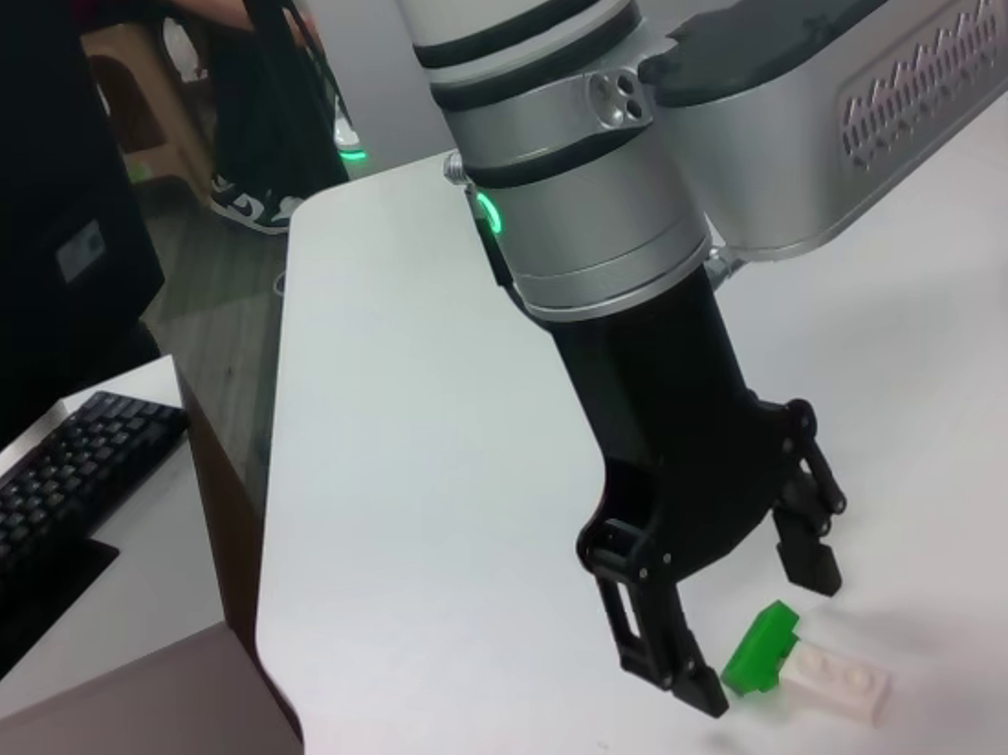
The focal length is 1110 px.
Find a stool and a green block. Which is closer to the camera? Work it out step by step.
Stool: at (162, 145), depth ≈ 243.8 cm
Green block: at (754, 669), depth ≈ 37.3 cm
Comparison: 37.3 < 243.8
Closer: green block
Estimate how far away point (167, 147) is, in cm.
240.6
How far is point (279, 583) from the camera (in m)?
0.486
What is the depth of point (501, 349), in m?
0.564
